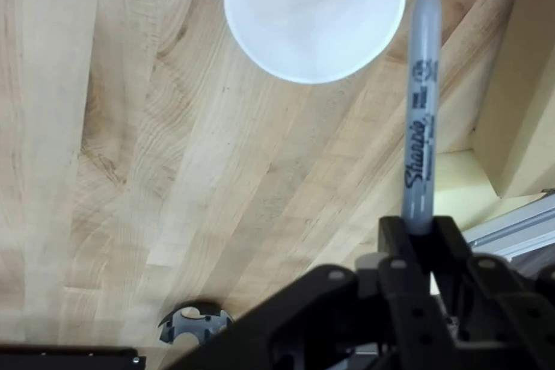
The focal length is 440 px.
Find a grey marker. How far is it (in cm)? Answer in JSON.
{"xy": [425, 22], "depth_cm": 14.8}
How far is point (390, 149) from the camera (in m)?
0.484
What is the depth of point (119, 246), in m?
0.538
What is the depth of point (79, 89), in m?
0.360
